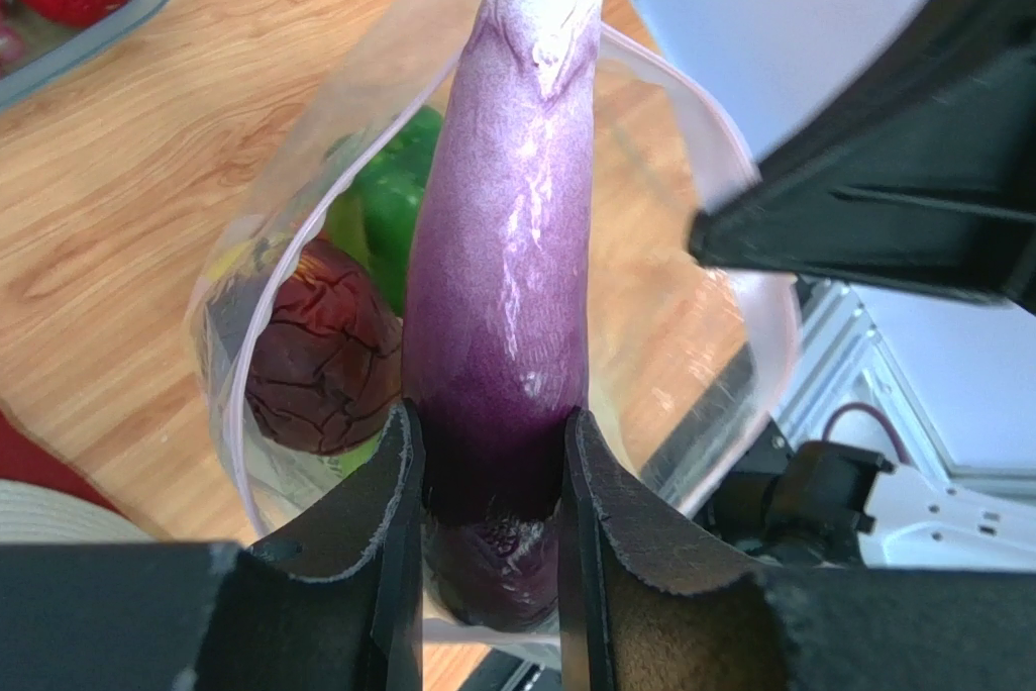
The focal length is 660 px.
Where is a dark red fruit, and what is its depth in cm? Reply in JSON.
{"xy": [322, 387], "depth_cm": 20.8}
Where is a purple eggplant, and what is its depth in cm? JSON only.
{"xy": [493, 334], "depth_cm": 13.0}
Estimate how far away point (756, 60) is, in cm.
61.4
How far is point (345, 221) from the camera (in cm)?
23.2
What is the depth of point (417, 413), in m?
0.138
